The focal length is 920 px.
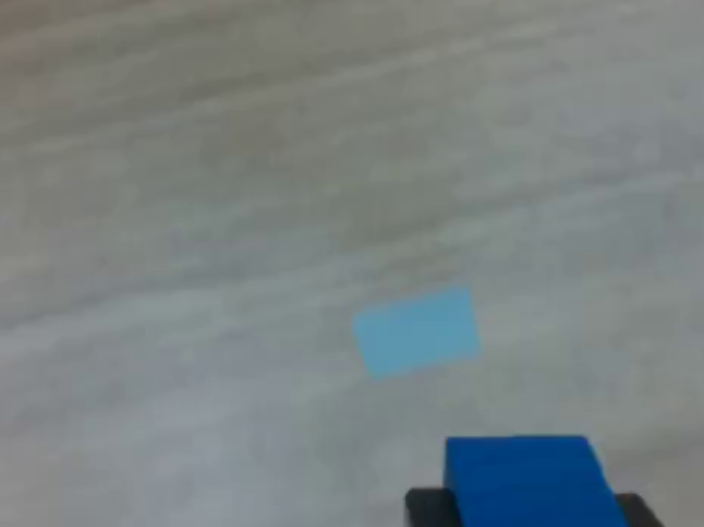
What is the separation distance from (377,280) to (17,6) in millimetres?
92

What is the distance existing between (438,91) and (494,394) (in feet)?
0.258

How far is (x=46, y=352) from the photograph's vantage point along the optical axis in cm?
20.6

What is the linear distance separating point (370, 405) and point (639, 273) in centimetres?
6.9

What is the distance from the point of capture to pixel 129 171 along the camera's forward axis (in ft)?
0.615

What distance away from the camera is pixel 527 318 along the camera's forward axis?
0.215 metres

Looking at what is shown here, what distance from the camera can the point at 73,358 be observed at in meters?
0.208

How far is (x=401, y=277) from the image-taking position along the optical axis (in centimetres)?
20.6

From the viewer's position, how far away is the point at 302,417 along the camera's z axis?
8.74 inches

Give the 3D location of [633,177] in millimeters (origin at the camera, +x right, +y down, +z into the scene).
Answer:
(60, -18, 199)

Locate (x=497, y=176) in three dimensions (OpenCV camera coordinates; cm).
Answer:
(3.1, -1.8, 19.6)

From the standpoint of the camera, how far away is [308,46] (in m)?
0.178

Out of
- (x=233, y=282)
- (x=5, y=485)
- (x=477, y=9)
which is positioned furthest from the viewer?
(x=5, y=485)

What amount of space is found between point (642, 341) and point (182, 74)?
0.403ft

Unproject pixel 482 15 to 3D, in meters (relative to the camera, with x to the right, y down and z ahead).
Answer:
(0.025, -0.048, 0.179)

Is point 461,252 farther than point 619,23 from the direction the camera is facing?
Yes

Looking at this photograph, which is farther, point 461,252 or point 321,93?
point 461,252

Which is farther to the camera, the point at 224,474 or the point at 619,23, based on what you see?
the point at 224,474

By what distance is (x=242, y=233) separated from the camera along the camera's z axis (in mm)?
197

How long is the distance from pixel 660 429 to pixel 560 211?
0.228ft

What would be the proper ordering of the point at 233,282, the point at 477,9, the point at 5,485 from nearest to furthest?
1. the point at 477,9
2. the point at 233,282
3. the point at 5,485

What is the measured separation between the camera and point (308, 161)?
7.48 inches

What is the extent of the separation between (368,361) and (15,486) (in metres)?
0.090
